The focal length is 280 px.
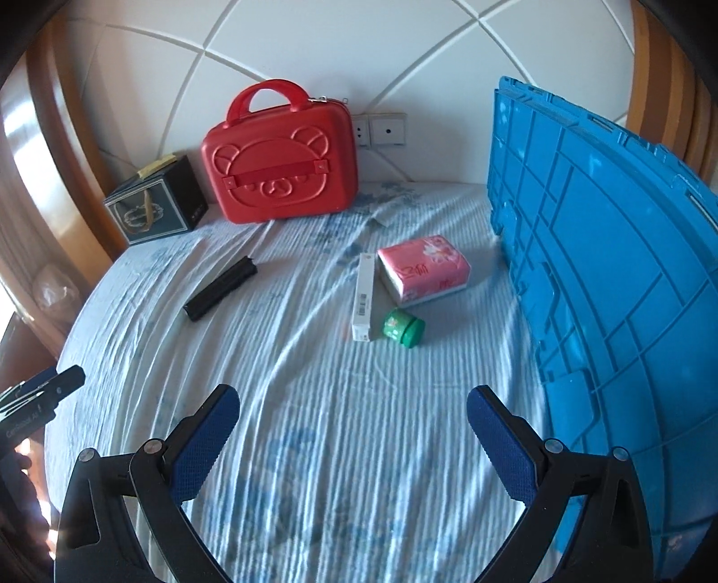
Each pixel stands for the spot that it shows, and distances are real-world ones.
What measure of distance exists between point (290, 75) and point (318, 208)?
0.315 meters

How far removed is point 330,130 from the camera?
0.389m

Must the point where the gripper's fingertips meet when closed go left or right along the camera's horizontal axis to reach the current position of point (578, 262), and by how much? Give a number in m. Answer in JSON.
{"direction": "right", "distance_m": 0.175}

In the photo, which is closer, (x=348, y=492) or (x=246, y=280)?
(x=348, y=492)

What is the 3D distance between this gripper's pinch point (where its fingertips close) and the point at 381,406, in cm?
19.5

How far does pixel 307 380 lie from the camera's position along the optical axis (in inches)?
13.10

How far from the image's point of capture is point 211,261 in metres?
0.498

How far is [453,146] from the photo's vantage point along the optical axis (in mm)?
529

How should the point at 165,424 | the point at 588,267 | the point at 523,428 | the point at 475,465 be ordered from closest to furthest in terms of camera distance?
the point at 523,428
the point at 588,267
the point at 475,465
the point at 165,424

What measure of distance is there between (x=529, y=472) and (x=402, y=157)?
0.647 meters

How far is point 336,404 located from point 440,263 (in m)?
0.231

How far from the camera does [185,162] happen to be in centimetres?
52.3

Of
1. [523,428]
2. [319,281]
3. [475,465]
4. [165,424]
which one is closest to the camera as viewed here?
[523,428]

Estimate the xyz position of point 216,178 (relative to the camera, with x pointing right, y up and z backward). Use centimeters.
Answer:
(-26.3, 24.4, -44.3)

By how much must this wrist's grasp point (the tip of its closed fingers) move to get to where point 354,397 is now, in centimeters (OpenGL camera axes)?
(-0.1, -7.2, -18.5)

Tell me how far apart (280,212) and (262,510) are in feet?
1.658

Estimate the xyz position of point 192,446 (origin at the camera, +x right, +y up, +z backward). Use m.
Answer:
(-0.052, -0.045, -0.069)

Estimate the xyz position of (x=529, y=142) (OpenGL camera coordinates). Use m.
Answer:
(0.182, 0.169, -0.207)

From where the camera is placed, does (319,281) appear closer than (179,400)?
No

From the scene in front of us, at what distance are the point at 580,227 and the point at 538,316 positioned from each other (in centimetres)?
10.9

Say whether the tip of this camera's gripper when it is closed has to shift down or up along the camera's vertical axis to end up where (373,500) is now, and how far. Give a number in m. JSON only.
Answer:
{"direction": "down", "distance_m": 0.168}

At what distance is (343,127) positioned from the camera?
0.401 metres

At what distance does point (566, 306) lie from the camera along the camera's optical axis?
184mm

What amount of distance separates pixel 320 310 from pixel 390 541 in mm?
315

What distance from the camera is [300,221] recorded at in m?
0.546

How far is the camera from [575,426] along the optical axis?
0.154 m
